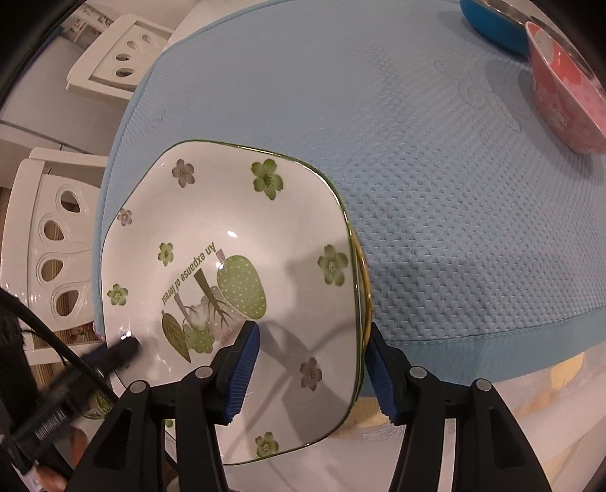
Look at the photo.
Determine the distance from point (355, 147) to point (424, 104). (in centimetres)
about 6.5 cm

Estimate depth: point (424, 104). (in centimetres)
about 11.5 cm

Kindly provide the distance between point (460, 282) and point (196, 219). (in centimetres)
about 15.8 cm

